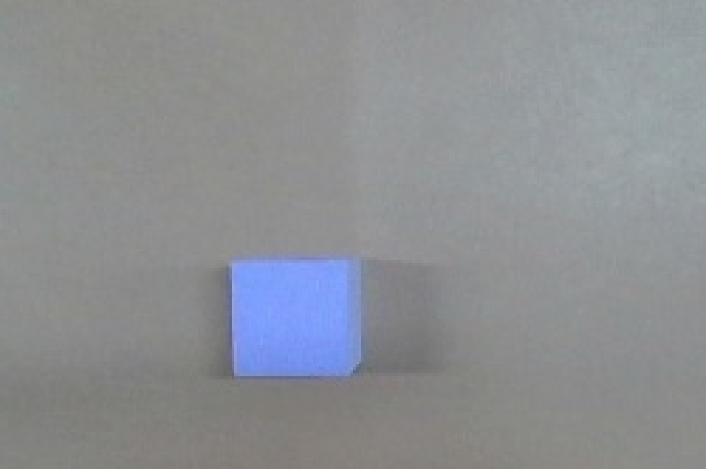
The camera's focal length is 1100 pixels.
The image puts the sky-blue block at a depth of 22.2 in.
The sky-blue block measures 2.6 in across.
